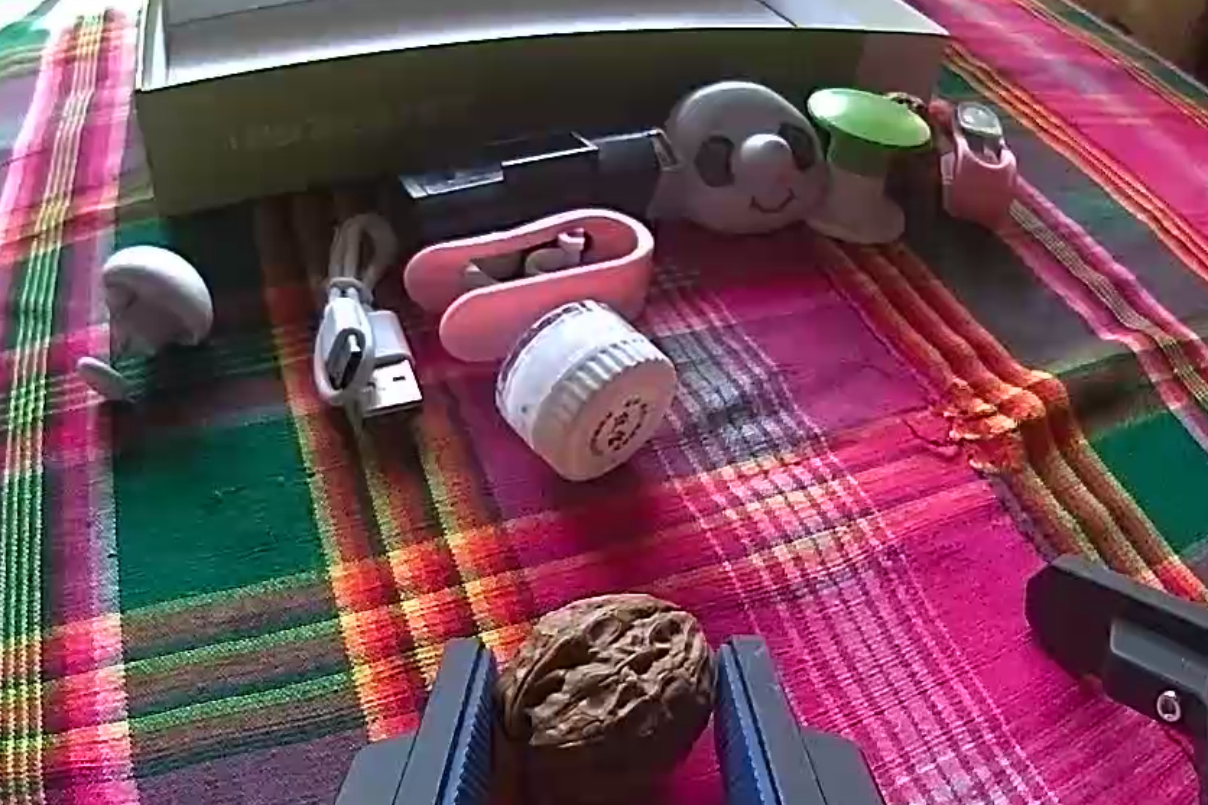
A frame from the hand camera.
**Question:** Is the brown walnut under 40 millimetres wide? Return a boolean.
**Answer:** true

**Question:** The pink case near (x=533, y=270) doesn't move, so does the brown walnut have to travel farther from the camera or closer to the camera to get to it?
**Answer:** farther

**Question:** If the white jar were slid to the panda toy, which way would it move in the image, down or up?
**Answer:** up

